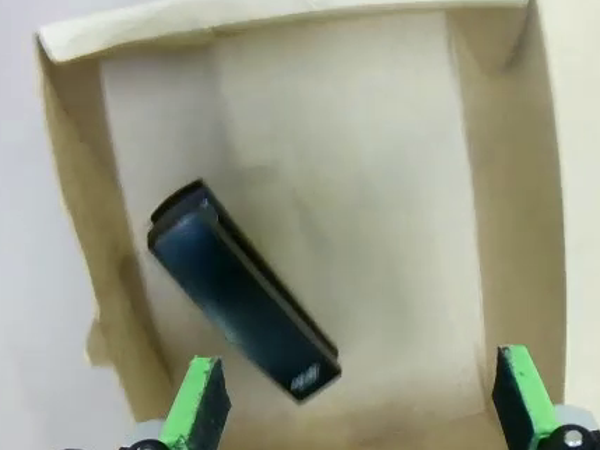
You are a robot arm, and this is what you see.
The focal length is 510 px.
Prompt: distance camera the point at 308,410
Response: 27.8 cm

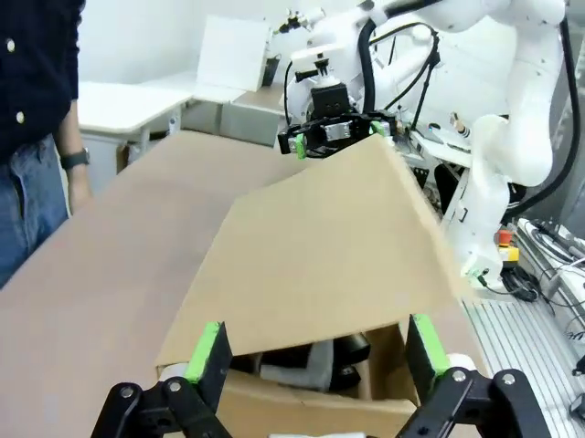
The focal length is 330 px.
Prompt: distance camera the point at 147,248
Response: 40.3 cm

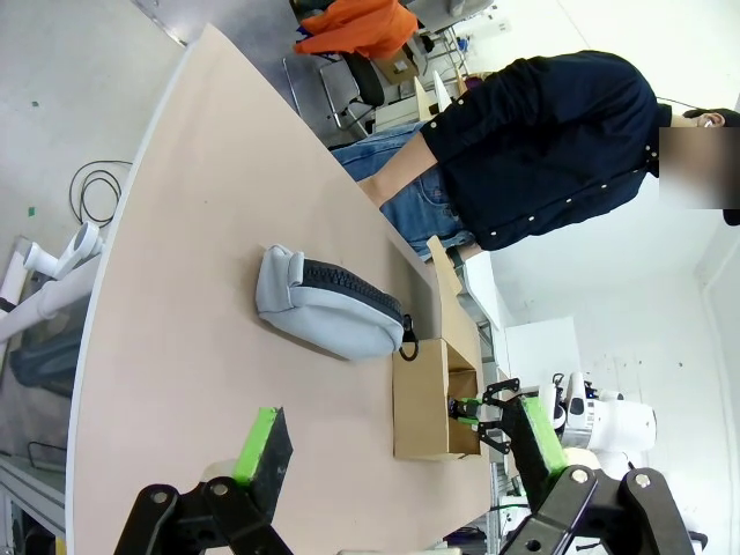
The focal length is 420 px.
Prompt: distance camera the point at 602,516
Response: 8.0 cm

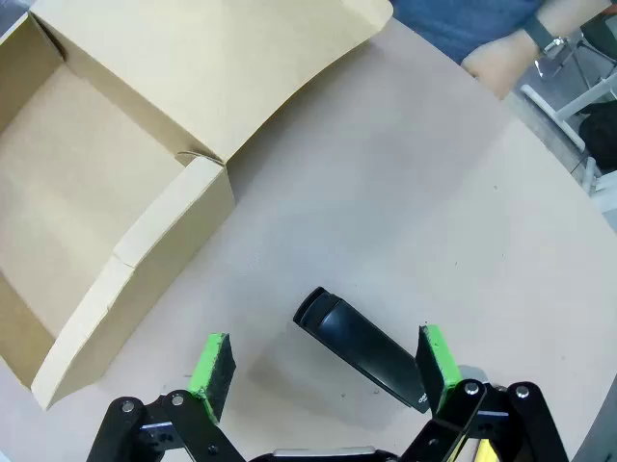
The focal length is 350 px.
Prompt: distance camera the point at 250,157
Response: 26.7 cm

